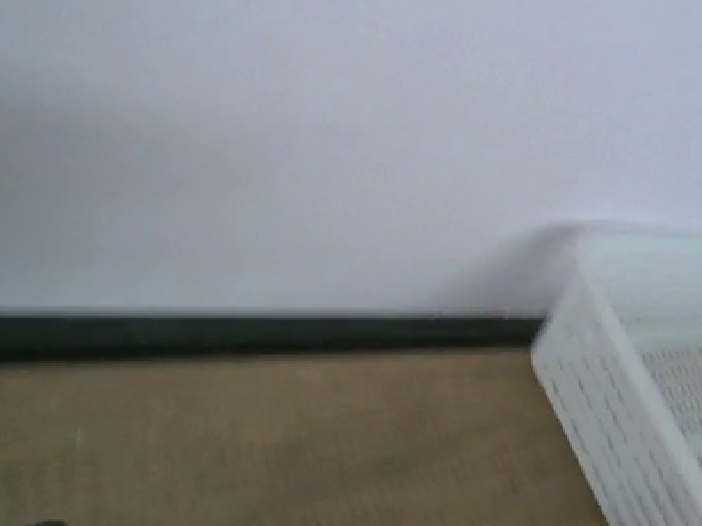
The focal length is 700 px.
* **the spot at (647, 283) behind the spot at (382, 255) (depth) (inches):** 4
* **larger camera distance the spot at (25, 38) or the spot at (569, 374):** spot at (569, 374)
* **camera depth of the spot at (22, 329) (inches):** 14
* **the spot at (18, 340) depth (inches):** 14
